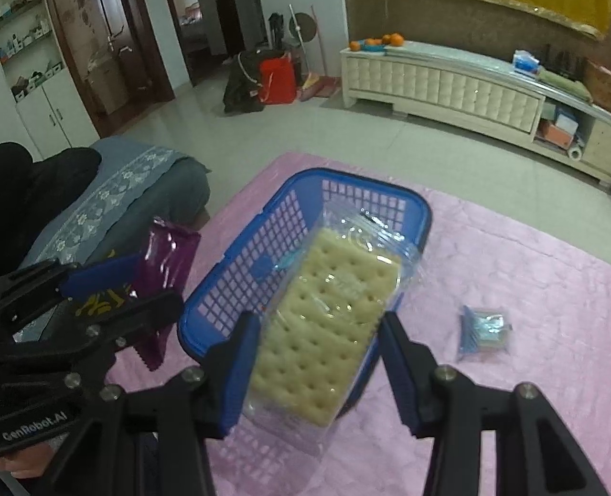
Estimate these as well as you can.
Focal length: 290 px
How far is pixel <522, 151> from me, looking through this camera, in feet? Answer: Approx. 4.0 feet.
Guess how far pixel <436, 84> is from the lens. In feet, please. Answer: Approx. 4.0 feet.
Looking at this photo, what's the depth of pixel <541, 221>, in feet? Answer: Approx. 3.0 feet.
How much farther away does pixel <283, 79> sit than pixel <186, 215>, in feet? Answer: Approx. 3.1 feet.
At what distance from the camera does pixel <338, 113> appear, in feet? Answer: Approx. 5.3 feet.
